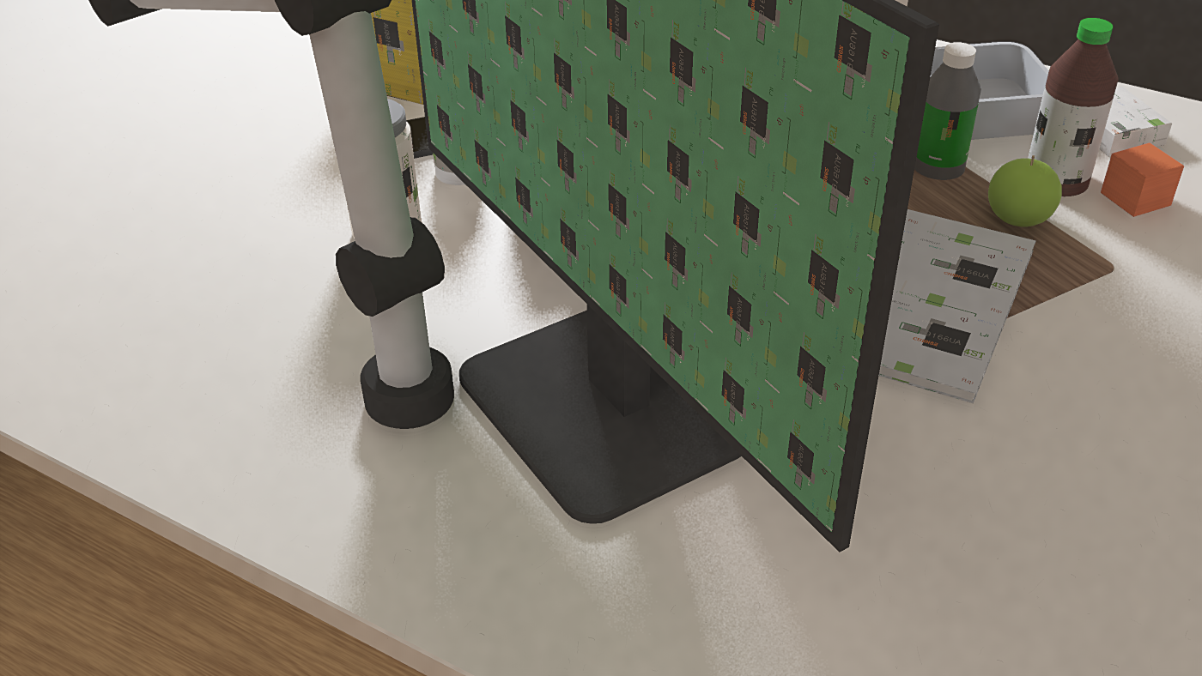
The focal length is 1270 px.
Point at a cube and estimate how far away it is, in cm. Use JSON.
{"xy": [1142, 179], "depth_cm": 123.9}
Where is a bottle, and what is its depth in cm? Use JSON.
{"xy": [949, 115], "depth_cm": 127.1}
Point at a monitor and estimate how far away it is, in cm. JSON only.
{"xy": [688, 230], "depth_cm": 81.8}
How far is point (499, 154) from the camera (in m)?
1.04
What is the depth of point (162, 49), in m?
1.56
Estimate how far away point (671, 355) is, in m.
0.90
